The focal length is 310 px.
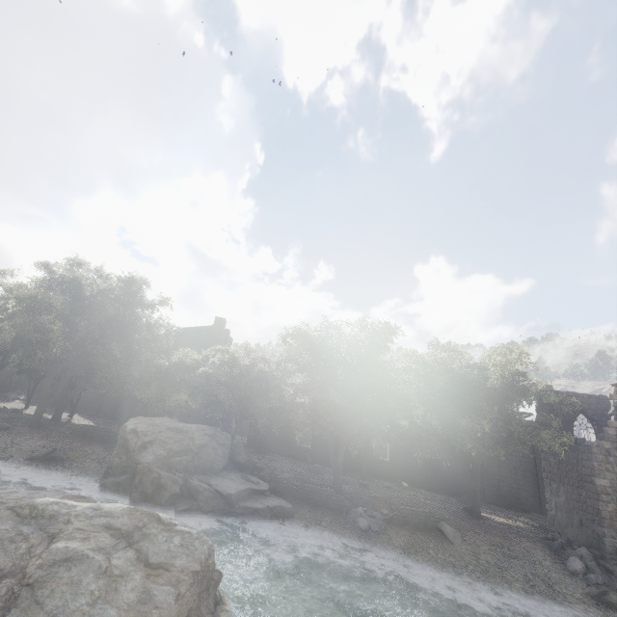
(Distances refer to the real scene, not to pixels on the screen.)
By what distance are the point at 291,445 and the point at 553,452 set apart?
23.2m

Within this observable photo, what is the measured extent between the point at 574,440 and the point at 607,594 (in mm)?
7934

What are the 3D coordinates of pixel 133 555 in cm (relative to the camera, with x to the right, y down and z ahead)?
(-412, 582, 727)

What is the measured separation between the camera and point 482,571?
14.7 meters

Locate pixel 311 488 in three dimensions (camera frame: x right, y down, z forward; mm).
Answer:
(204, 10873, 18656)

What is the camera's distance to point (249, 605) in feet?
34.5

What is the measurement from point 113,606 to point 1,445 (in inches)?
651

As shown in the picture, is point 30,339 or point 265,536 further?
point 30,339

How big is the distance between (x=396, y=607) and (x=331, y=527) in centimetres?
504

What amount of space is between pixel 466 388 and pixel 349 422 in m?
8.17

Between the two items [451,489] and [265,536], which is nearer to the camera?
[265,536]

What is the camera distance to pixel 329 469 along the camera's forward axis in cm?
2923

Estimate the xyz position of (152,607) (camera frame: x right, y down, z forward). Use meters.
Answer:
(-3.30, 6.34, 6.54)

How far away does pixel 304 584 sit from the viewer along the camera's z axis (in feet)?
39.6

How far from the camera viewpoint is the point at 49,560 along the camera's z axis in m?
6.81

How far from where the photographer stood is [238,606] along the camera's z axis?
10383mm

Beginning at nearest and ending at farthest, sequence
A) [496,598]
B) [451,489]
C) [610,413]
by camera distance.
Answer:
[496,598], [610,413], [451,489]

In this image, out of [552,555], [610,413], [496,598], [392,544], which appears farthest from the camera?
[610,413]

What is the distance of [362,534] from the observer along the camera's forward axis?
52.6 ft

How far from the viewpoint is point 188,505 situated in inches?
558

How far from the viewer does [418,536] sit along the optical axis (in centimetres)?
1675

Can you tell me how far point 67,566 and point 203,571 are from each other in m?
2.92
